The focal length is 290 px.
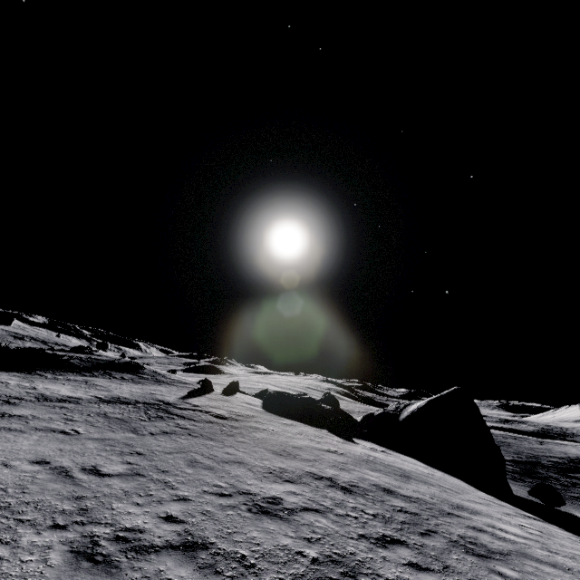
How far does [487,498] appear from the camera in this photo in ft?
46.1

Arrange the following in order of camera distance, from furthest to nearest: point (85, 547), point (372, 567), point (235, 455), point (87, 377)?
point (87, 377) > point (235, 455) > point (372, 567) > point (85, 547)

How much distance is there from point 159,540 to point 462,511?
10.7 metres

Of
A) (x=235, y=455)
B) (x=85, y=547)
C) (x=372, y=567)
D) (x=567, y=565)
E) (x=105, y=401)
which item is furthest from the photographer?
(x=105, y=401)

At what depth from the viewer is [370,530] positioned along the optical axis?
309 inches

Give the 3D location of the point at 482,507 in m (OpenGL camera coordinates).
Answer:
(8.04, -9.10, -12.10)

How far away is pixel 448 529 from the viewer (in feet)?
29.0

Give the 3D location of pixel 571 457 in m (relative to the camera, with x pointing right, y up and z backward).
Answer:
(48.76, -28.97, -50.25)

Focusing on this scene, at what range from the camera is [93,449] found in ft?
35.2

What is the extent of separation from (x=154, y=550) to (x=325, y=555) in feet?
12.0

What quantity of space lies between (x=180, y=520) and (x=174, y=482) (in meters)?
2.26

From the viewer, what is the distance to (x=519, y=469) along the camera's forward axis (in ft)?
133

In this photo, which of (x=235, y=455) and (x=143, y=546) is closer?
(x=143, y=546)

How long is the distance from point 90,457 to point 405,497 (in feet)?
37.8

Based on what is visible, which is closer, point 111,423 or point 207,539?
point 207,539

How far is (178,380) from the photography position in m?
36.2

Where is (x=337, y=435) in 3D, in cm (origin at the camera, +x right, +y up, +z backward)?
(361, -1103, -2200)

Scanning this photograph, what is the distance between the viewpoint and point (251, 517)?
766 centimetres

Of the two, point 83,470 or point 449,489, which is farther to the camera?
point 449,489

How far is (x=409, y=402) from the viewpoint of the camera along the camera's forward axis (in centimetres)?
2881

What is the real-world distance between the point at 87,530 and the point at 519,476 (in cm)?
5054

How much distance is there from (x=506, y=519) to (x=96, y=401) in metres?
22.4

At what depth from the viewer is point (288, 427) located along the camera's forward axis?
2012cm
